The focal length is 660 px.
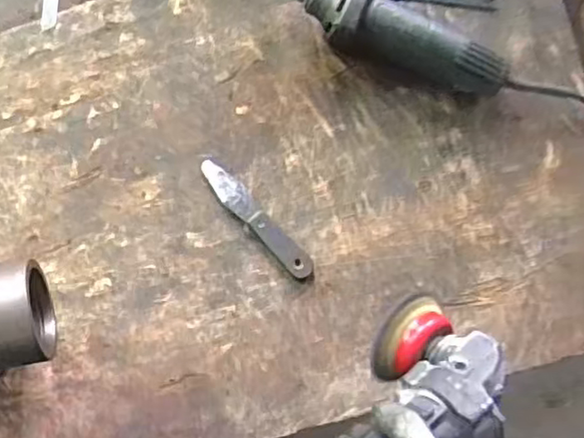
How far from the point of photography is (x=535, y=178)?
922 mm

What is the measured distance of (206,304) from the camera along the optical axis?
32.35 inches

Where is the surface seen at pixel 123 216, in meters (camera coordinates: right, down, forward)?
(-0.214, -0.004, 0.809)

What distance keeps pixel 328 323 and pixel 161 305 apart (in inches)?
8.18

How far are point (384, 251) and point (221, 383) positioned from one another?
26.1 cm

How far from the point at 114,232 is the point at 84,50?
229 mm

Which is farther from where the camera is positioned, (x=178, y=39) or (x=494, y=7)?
(x=494, y=7)

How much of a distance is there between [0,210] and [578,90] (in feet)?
2.385

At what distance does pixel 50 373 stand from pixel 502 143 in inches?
24.92

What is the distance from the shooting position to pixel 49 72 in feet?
2.618

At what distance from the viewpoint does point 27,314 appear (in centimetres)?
53.7

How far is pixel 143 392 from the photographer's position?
80.1cm

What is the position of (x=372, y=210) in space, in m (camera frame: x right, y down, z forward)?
(0.088, -0.008, 0.865)

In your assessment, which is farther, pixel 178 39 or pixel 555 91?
pixel 555 91

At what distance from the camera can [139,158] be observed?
0.811m

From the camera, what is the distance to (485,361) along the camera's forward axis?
554mm

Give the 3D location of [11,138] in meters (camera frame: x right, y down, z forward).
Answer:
(-0.353, -0.104, 0.787)

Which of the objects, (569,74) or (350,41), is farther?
(569,74)

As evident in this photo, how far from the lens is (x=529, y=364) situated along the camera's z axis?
2.909ft

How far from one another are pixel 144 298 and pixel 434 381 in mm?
399

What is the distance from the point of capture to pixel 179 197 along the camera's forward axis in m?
0.815
